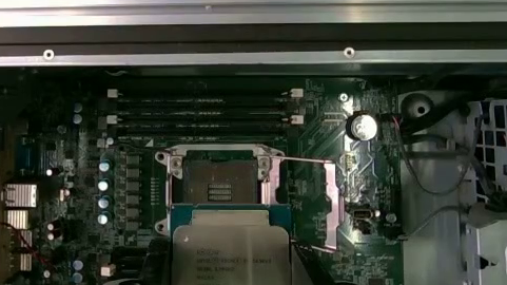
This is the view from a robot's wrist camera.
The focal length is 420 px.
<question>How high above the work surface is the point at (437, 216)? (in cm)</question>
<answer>Approximately 0.0 cm</answer>
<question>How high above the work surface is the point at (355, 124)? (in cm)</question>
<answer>Approximately 2.3 cm</answer>
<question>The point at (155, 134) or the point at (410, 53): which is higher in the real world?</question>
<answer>The point at (410, 53)</answer>
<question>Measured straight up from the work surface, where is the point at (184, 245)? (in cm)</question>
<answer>Approximately 20.6 cm</answer>
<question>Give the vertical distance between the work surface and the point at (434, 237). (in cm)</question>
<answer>Approximately 0.0 cm</answer>
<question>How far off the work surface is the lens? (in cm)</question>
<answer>Approximately 35.8 cm</answer>
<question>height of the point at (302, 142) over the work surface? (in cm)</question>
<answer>Approximately 1.9 cm</answer>
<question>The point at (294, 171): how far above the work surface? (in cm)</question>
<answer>Approximately 1.9 cm</answer>
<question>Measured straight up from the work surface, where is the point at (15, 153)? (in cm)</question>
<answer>Approximately 3.4 cm</answer>
